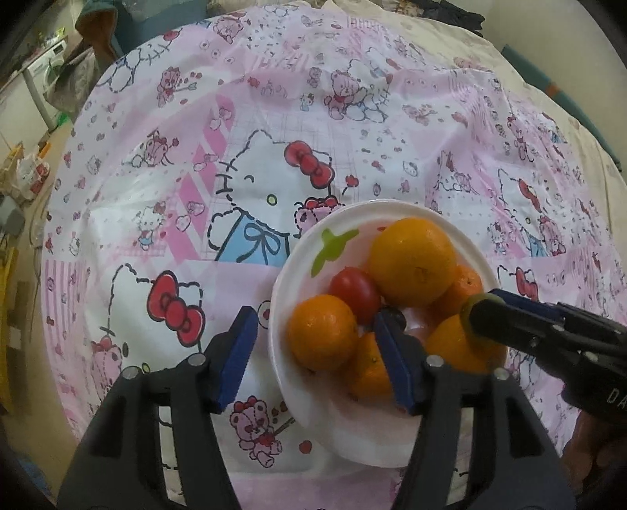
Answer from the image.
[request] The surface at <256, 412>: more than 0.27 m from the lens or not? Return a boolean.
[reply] false
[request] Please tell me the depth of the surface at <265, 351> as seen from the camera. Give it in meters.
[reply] 0.138 m
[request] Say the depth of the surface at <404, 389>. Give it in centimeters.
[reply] 6.7 cm
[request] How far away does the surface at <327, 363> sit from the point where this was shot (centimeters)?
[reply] 12.4 cm
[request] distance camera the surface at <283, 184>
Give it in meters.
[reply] 0.189 m
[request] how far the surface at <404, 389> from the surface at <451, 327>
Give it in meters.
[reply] 0.090 m
